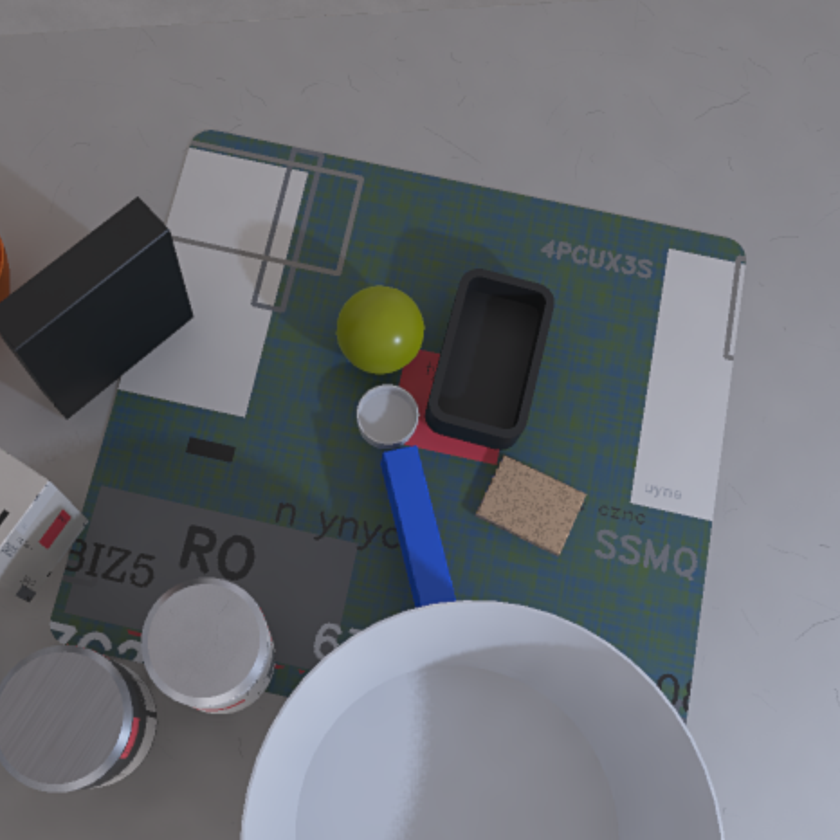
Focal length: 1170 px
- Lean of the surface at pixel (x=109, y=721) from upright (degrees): 90
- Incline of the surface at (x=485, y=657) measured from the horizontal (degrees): 77
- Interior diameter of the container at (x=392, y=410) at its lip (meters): 0.037
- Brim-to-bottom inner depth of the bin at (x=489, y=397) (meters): 0.025
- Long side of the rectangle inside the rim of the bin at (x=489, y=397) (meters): 0.097
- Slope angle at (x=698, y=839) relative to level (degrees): 79
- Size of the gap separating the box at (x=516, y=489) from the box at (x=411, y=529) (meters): 0.030
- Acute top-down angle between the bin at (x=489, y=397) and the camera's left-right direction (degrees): 76
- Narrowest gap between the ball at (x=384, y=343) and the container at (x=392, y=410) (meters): 0.007
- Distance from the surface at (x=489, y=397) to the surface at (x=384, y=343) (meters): 0.087
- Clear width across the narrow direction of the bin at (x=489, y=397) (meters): 0.052
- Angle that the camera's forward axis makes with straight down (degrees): 17
